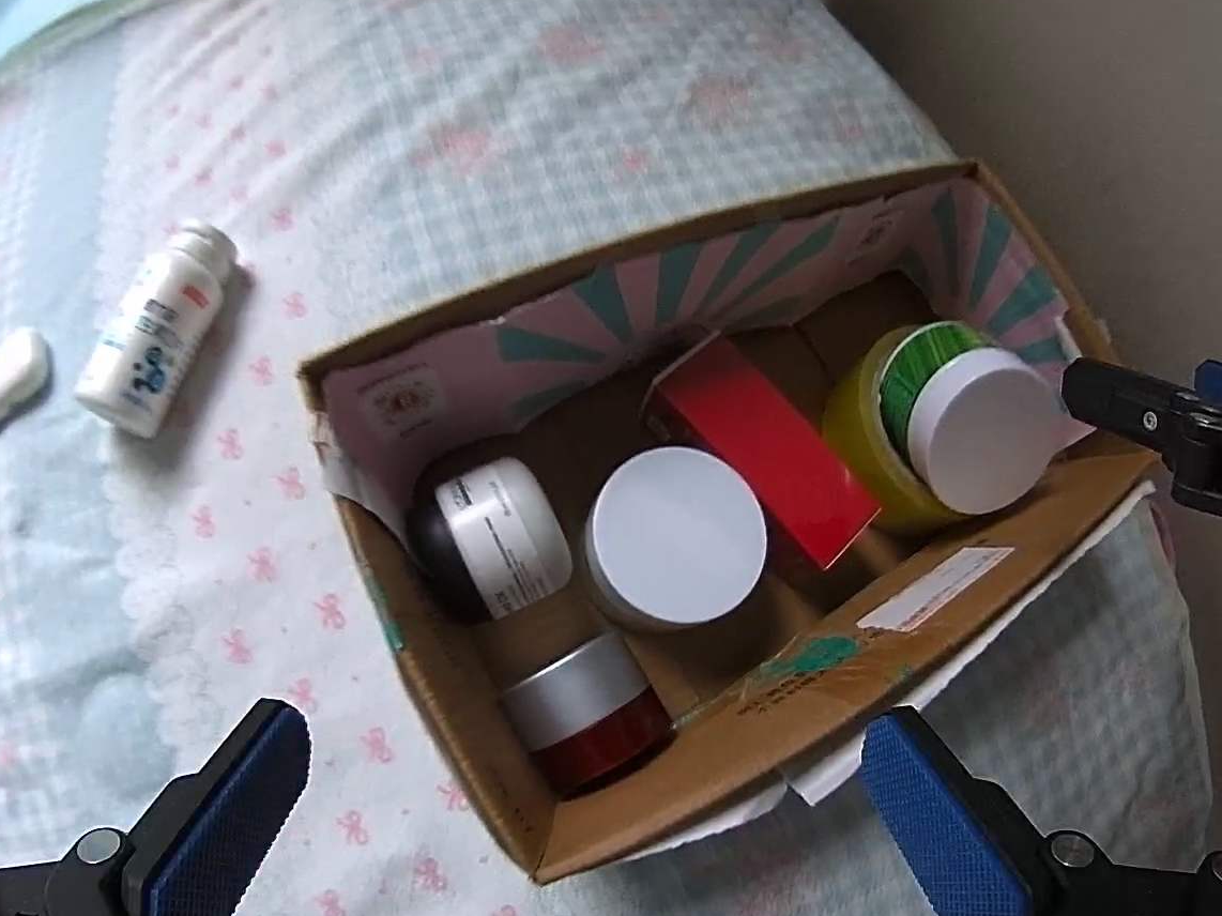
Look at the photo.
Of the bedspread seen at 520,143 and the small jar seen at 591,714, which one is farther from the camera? It's the bedspread.
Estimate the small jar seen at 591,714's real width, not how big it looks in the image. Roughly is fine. Somewhere near 5 cm.
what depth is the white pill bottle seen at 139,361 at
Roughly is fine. I'd estimate 24 cm.
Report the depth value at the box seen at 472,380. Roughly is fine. The box seen at 472,380 sits about 24 cm away.
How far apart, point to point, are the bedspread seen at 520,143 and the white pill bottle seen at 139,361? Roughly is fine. Estimated: 24 cm.
